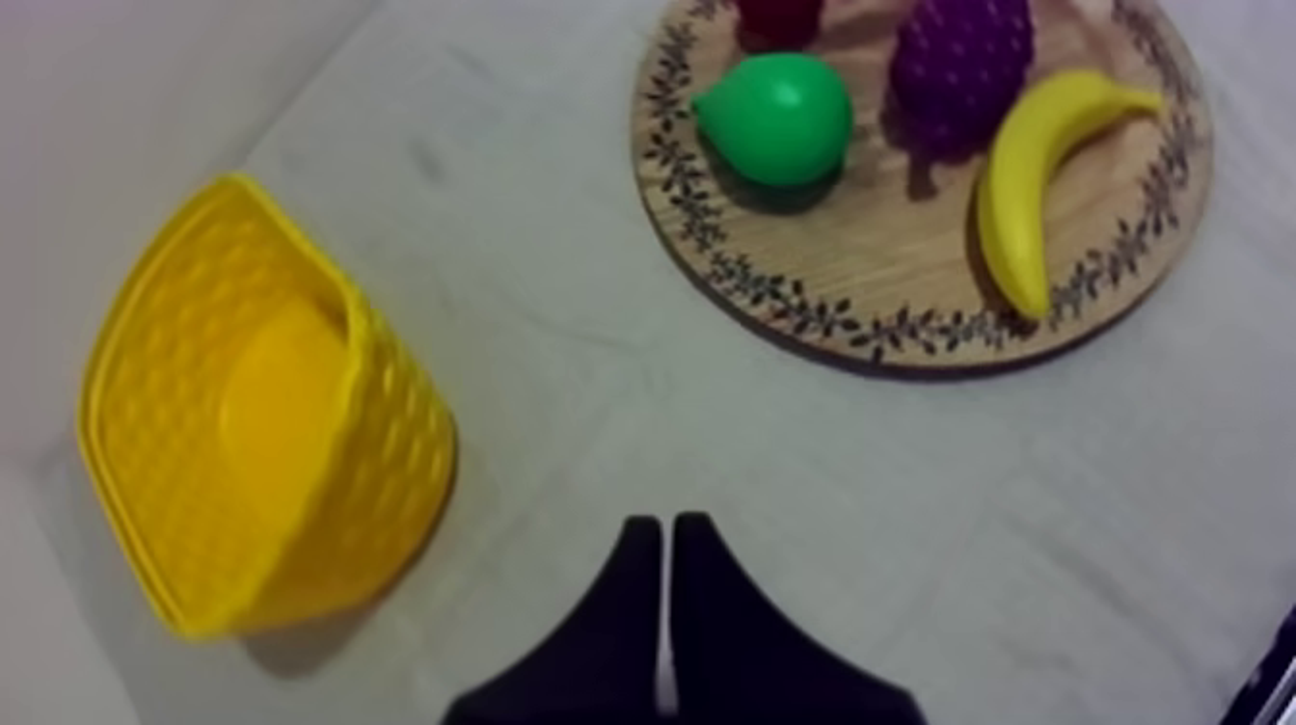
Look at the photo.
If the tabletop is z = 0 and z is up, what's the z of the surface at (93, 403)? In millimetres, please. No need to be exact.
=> 109 mm
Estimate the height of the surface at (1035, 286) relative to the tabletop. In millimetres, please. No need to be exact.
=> 36 mm
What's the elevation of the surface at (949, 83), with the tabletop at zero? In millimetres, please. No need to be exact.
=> 48 mm
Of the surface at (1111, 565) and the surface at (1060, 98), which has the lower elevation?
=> the surface at (1111, 565)
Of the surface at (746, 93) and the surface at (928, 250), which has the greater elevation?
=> the surface at (746, 93)
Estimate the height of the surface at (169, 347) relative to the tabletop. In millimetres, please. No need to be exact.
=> 67 mm
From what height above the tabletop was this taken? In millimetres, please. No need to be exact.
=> 336 mm
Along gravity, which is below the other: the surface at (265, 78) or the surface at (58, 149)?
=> the surface at (265, 78)
